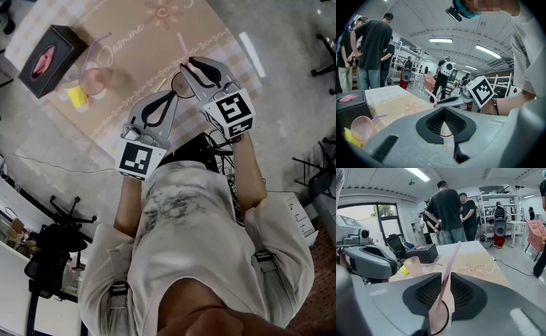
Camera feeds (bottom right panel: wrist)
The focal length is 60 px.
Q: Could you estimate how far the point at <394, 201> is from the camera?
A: 78.8 inches
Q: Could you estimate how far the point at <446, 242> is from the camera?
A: 42.5 inches
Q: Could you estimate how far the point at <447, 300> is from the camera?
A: 7.5 inches
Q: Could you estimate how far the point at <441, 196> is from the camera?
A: 28.3 inches
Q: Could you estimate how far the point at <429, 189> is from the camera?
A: 89.4 inches
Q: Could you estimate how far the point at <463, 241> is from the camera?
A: 39.0 inches
